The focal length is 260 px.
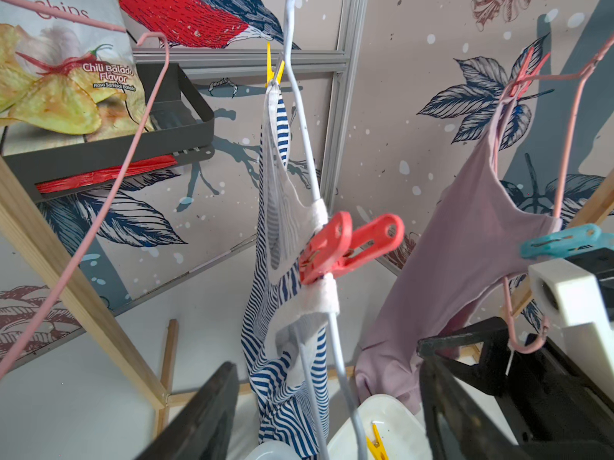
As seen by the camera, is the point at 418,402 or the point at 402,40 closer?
the point at 418,402

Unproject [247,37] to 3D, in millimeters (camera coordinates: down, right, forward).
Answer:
(-333, -108, 481)

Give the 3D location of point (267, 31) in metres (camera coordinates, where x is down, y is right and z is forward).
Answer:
(-0.357, -0.074, 0.495)

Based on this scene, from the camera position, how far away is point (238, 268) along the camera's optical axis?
25.70 inches

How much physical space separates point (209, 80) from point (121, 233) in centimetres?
32.7

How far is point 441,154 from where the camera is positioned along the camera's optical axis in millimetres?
545

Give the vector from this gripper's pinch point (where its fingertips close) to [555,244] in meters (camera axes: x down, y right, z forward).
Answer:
(-0.039, 0.168, 0.074)

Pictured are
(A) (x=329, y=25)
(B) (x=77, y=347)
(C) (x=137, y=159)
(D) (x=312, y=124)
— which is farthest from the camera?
(D) (x=312, y=124)

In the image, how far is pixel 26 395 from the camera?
0.44 meters

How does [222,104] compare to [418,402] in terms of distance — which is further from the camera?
[222,104]

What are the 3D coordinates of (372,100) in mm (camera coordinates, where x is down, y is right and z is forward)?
(-299, 163, 621)

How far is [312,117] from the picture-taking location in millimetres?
697

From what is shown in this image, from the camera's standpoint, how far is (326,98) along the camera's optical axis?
0.68 metres

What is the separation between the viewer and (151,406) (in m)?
0.44

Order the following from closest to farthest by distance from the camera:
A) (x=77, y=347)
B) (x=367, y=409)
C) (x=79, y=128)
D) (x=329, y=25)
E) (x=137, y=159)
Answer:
1. (x=79, y=128)
2. (x=137, y=159)
3. (x=367, y=409)
4. (x=77, y=347)
5. (x=329, y=25)

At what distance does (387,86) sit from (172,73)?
43.7 cm

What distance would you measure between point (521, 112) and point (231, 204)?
25.07 inches

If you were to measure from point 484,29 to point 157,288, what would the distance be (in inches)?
31.72

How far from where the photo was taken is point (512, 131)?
436 millimetres

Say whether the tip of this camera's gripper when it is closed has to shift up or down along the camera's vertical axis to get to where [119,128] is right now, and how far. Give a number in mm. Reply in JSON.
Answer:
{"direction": "up", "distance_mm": 153}

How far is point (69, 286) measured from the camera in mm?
243

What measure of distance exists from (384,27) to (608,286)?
59.4 cm

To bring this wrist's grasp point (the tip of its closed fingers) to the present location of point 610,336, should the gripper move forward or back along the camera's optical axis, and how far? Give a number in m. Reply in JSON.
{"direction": "forward", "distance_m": 0.038}

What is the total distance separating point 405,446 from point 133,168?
0.54m

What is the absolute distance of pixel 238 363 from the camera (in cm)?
49.3

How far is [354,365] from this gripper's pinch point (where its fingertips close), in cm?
46.0

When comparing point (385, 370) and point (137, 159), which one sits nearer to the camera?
point (137, 159)
